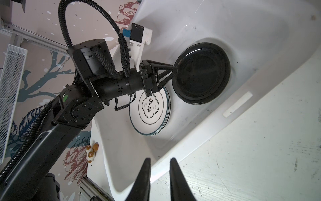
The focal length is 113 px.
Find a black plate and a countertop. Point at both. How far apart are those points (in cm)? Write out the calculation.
Black plate: pixel (203, 74), depth ≈ 29.7 cm
Countertop: pixel (261, 156), depth ≈ 22.1 cm
Gap across the image ≈ 18.6 cm
Depth gap = 29.7 − 22.1 = 7.6 cm
Total distance = √(gap across the image² + depth gap²) = √(18.6² + 7.6²) = 20.1 cm
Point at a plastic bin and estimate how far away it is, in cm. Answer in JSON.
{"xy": [243, 26], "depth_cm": 26.7}
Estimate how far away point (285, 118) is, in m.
0.21
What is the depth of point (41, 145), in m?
0.21
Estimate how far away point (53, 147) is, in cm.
22.0
